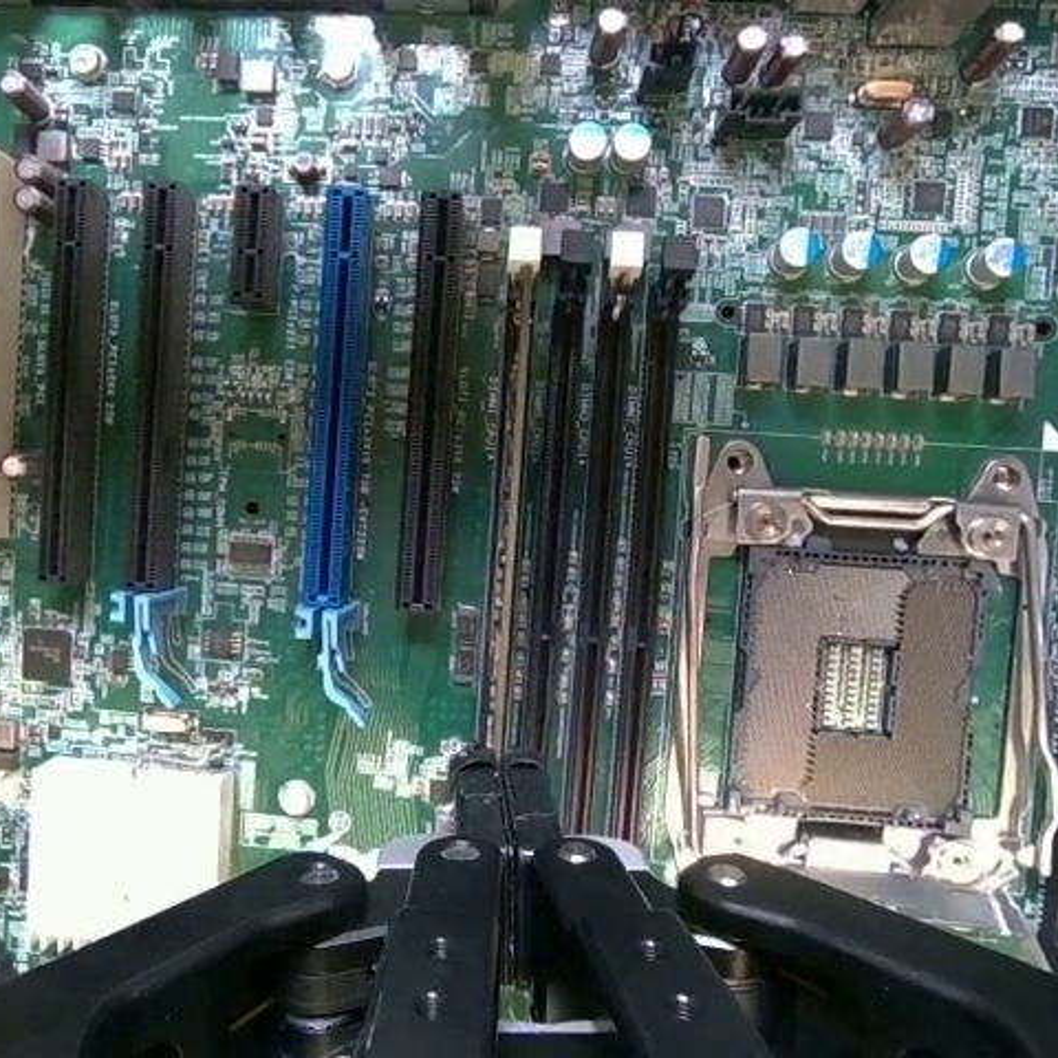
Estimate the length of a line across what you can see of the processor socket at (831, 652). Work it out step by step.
Actual size ≈ 7.6 cm
Endpoints: (679, 644), (1044, 664)
Size in pixels = √((1044 − 679)² + (664 − 644)²) = 366 px
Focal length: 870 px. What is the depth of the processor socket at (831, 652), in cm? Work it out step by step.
Distance = focal length × actual size ÷ size in pixels = 870 × 7.6 ÷ 366 = 18.1 cm
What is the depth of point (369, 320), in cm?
19.4
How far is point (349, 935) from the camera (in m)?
0.099
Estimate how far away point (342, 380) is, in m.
0.188
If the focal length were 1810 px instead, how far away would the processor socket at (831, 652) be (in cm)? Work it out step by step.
Distance = focal length × actual size ÷ size in pixels = 1810 × 7.6 ÷ 366 = 37.6 cm
